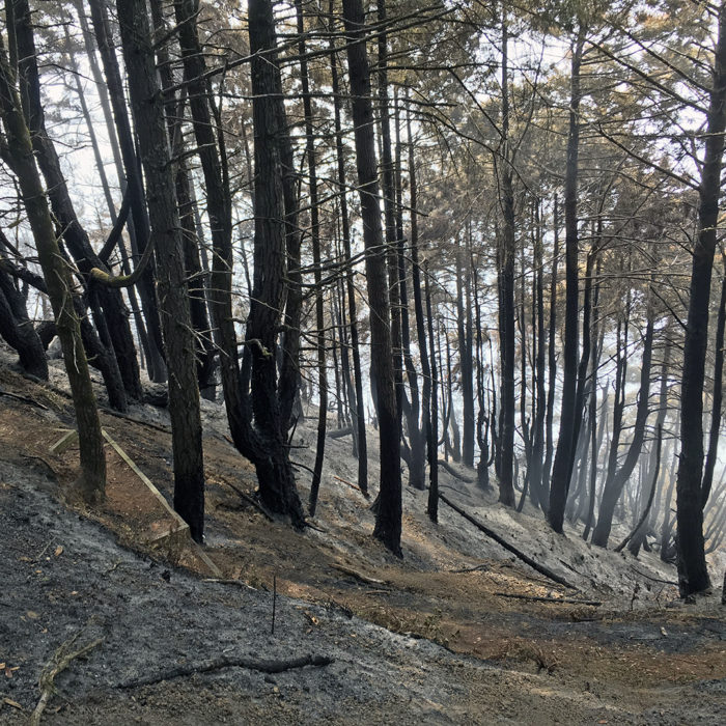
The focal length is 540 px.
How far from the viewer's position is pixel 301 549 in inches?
289

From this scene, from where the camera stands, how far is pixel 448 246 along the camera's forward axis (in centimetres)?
1562

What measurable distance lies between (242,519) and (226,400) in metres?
1.67

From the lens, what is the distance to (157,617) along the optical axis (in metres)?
3.59

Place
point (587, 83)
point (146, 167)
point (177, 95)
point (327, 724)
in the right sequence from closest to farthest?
1. point (327, 724)
2. point (146, 167)
3. point (177, 95)
4. point (587, 83)

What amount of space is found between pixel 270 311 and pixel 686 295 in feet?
51.4

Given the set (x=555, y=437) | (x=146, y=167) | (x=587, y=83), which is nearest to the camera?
(x=146, y=167)

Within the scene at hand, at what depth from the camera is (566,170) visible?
13688 mm

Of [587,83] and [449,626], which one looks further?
[587,83]

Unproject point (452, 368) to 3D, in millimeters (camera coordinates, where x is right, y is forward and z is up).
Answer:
(4334, 25891, -276)

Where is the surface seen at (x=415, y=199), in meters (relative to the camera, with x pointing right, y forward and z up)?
(1.26, 12.91, 3.94)

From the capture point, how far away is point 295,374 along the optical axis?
8.69 m

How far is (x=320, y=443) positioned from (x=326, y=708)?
7.38 metres

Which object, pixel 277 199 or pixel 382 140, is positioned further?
pixel 382 140

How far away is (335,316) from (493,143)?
1102 cm

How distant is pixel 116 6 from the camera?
5004mm

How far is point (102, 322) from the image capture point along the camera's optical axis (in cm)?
971

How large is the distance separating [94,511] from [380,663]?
314 cm

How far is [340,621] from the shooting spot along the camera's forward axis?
4.47m

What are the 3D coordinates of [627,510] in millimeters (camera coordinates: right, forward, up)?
(17197, 34781, -9591)

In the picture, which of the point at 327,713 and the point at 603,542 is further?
the point at 603,542

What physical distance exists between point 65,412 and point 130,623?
5.52 m

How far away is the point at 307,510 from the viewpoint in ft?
34.2
